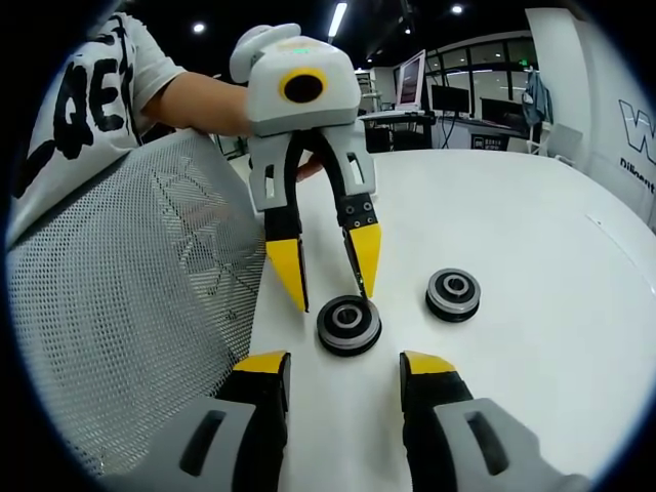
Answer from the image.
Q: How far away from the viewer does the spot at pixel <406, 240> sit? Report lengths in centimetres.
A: 22.6
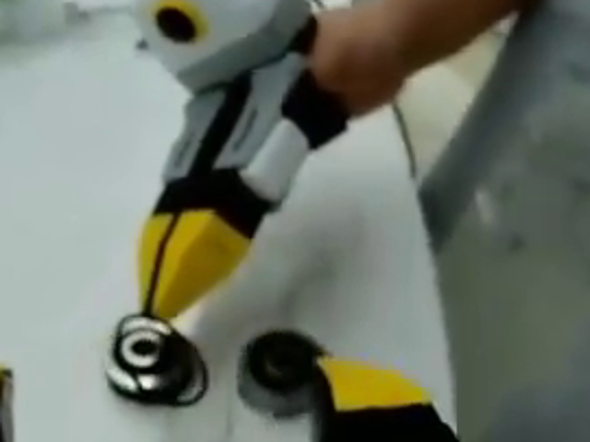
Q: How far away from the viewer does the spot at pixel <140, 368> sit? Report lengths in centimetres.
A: 19.5
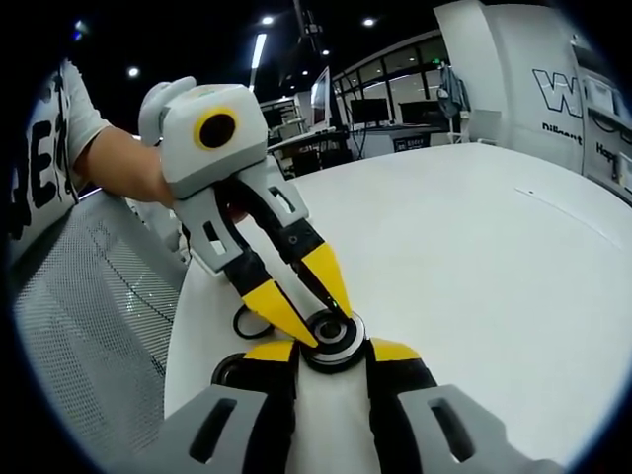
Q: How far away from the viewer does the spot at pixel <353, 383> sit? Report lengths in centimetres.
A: 10.2
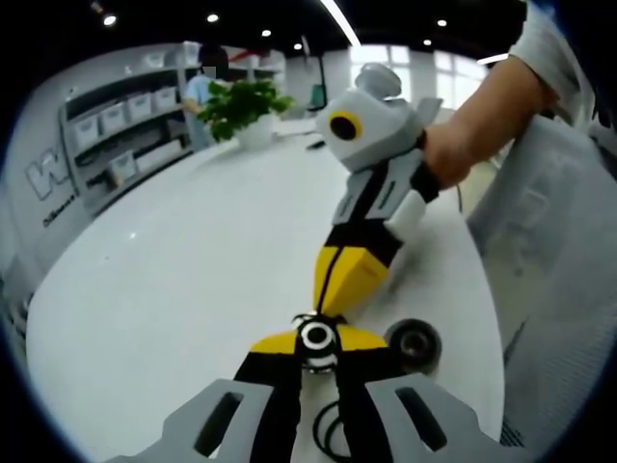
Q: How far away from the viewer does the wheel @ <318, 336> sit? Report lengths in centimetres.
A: 12.6
